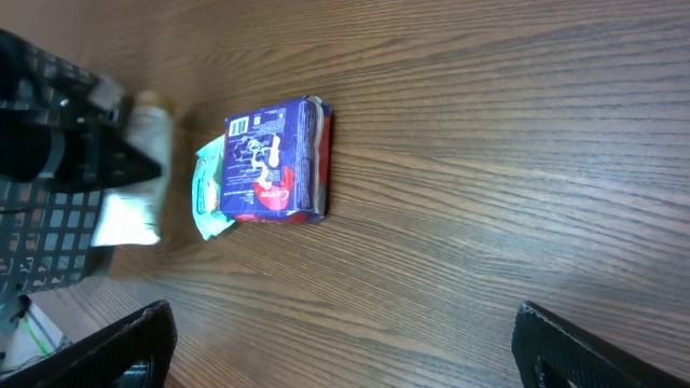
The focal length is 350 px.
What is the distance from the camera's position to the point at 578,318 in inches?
9.80

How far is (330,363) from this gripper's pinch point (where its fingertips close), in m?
0.292

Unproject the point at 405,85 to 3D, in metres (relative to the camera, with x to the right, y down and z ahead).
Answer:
(0.064, -0.107, 0.351)

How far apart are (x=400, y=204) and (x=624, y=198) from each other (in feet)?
0.560

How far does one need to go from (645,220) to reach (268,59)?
0.430m

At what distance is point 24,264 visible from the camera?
51.1cm

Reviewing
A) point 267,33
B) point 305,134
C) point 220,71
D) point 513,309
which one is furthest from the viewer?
point 220,71

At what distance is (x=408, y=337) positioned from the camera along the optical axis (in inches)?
12.33

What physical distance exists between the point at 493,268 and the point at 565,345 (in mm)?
227

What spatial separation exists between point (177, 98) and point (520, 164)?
0.526m

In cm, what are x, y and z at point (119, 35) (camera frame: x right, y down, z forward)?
(-47.2, -33.3, 73.3)

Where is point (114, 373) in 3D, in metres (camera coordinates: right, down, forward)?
(-0.047, 0.037, 0.071)

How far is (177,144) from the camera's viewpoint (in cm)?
55.4

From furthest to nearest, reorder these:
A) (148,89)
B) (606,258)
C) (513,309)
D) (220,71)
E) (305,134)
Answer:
(148,89) > (220,71) > (305,134) > (513,309) > (606,258)

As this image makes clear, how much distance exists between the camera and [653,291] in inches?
9.04

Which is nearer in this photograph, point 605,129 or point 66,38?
point 605,129

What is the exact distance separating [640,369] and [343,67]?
1.254 feet

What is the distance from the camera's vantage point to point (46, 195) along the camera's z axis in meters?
0.518

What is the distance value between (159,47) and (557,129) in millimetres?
656

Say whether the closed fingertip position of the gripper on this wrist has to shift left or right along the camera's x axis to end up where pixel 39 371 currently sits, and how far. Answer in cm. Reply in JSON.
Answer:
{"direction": "left", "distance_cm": 5.1}

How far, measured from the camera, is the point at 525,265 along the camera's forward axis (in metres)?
0.272

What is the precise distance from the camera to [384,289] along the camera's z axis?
13.07 inches

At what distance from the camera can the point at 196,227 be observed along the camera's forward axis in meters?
0.499

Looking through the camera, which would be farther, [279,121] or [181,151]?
[181,151]

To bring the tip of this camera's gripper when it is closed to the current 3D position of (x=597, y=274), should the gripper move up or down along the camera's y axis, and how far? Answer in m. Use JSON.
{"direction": "down", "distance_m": 0.024}

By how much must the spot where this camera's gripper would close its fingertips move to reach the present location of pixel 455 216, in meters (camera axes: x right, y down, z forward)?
(0.100, -0.014, 0.211)
